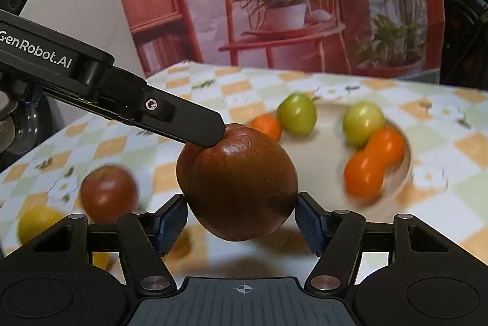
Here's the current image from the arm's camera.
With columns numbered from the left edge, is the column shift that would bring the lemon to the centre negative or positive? positive
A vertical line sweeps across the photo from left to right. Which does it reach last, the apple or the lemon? the apple
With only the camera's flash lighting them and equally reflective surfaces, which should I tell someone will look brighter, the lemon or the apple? the apple
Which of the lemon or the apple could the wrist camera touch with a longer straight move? the lemon
